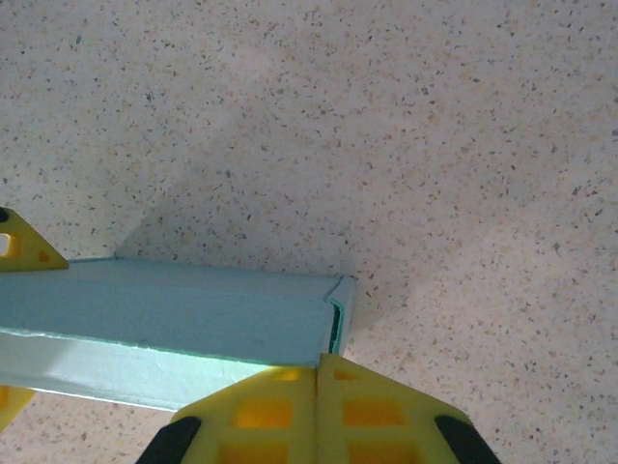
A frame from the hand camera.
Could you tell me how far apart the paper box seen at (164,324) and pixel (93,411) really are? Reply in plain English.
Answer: Roughly 7.8 inches.
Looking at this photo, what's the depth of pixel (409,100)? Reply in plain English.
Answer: About 8.5 inches from the camera.
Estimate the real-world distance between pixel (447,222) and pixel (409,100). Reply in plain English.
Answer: They're about 2.9 inches apart.
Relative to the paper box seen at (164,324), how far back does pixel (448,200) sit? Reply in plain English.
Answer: I'd say 4.5 inches.
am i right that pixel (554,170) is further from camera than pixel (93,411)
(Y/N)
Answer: N
